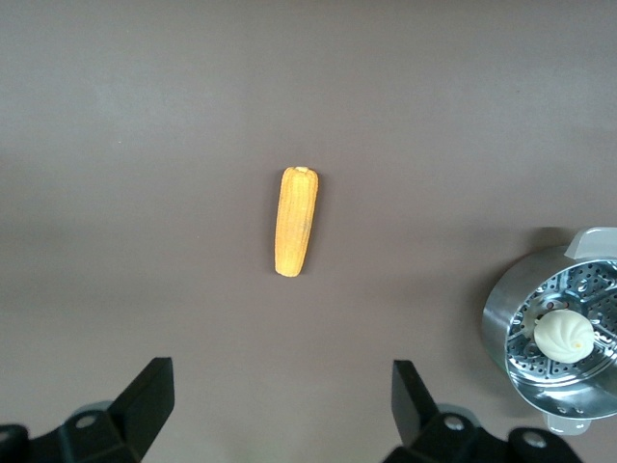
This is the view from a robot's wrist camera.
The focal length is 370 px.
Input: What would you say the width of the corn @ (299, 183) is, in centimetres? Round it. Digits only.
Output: 5
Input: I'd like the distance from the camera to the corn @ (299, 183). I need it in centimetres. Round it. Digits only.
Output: 49
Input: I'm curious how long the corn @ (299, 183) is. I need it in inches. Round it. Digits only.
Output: 6
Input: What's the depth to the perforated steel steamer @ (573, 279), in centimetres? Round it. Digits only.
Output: 56
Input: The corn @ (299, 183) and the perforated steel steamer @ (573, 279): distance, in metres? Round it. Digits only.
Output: 0.44
